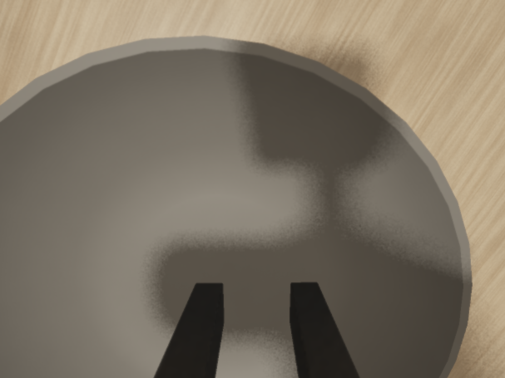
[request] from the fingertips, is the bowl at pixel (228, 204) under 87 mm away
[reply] yes
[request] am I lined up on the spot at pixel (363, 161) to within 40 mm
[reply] no
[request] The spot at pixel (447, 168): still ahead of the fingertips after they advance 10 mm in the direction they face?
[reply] yes
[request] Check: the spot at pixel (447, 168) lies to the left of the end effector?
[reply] no
